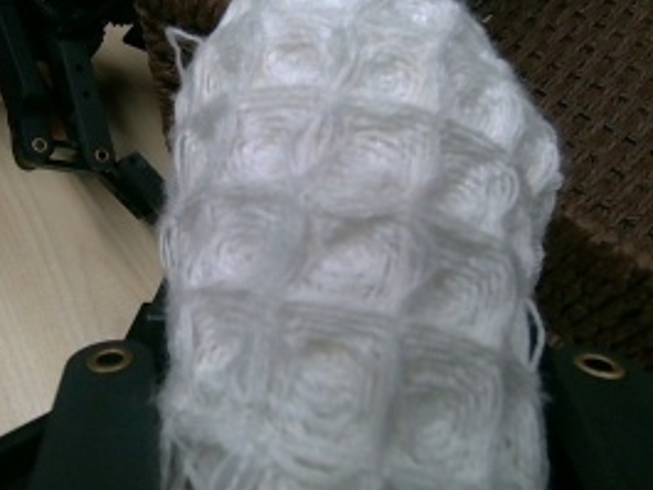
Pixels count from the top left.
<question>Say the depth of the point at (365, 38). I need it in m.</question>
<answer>0.071 m</answer>
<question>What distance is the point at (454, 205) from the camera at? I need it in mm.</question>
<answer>68 mm</answer>
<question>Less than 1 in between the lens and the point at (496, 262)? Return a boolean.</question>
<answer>false</answer>
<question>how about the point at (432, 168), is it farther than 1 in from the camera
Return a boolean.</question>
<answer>true</answer>
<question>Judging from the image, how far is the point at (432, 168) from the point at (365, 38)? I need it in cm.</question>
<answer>2.0 cm</answer>
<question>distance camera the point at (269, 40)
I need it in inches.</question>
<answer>2.8 in</answer>
